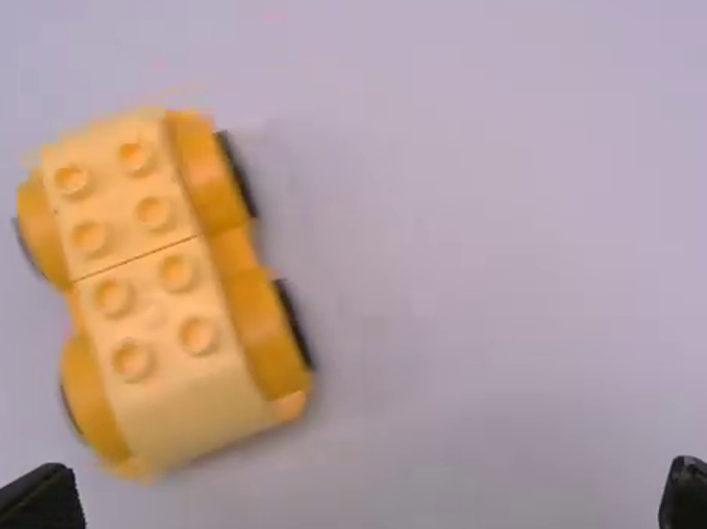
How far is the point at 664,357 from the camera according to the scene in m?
0.18

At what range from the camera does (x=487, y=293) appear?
0.599 feet

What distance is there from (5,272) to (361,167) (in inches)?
4.50

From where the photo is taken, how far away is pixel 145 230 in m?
0.14

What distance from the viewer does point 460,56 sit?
0.674 feet

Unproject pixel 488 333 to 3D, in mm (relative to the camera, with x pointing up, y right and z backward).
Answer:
(-21, 40, -179)

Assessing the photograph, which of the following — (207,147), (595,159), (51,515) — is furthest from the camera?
(595,159)

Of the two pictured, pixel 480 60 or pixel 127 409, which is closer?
pixel 127 409

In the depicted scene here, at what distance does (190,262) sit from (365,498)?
8.1 cm

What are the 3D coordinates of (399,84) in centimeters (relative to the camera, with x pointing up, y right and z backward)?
(6.0, 1.5, -20.2)

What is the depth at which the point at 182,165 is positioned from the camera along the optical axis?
6.25 inches

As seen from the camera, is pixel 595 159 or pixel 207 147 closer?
pixel 207 147

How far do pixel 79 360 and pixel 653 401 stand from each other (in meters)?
0.16

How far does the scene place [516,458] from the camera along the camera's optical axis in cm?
16.9

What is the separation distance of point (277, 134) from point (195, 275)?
0.07 m

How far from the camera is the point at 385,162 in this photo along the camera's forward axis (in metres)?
0.20

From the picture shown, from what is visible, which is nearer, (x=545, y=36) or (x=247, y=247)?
(x=247, y=247)

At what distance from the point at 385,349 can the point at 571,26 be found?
13.0cm

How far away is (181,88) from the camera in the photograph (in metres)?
0.20

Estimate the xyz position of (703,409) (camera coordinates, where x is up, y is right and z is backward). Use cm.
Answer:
(-4.2, 10.2, -17.3)

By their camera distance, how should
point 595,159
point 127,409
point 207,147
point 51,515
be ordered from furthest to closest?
point 595,159 → point 207,147 → point 127,409 → point 51,515

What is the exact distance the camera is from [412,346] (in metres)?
0.18

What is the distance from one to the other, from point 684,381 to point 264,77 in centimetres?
16.2
